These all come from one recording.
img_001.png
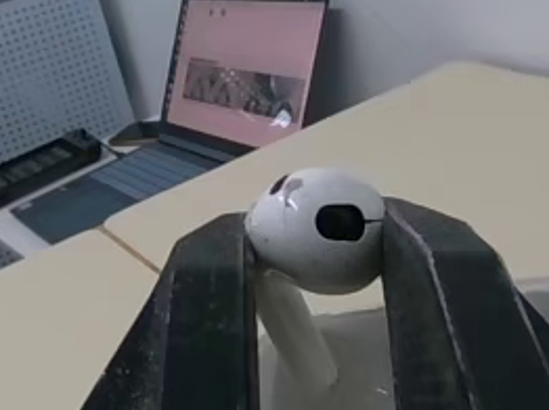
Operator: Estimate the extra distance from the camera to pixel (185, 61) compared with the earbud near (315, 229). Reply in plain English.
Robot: Around 110.3 cm deeper.
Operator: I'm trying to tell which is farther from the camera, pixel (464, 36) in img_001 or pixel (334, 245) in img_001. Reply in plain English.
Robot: Pixel (464, 36) in img_001 is further.
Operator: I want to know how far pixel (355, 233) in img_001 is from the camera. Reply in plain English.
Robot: 9.8 cm, roughly.
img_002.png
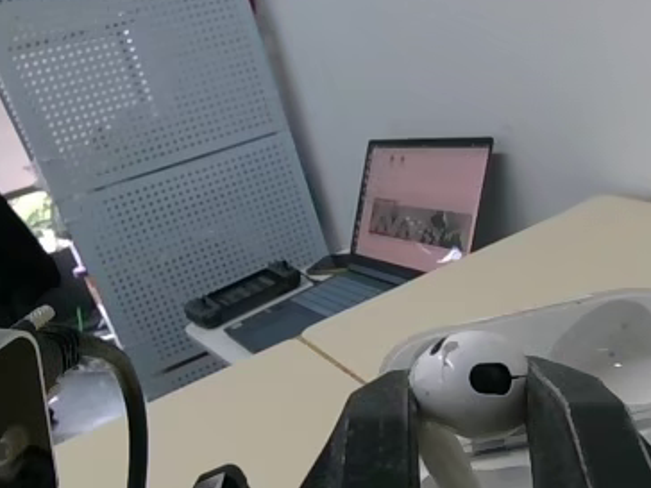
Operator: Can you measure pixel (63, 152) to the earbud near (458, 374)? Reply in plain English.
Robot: The distance is about 139.1 cm.
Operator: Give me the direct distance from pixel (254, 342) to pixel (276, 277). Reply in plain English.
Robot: Roughly 21.5 cm in a straight line.
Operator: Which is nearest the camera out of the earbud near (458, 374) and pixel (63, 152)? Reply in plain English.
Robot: The earbud near (458, 374), it seems.
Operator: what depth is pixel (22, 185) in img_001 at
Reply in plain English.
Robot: 116.2 cm.
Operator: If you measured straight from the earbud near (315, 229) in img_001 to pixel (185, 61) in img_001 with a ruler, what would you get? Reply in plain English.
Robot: Roughly 113.2 cm.
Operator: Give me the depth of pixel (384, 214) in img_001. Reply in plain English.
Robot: About 9.8 cm.
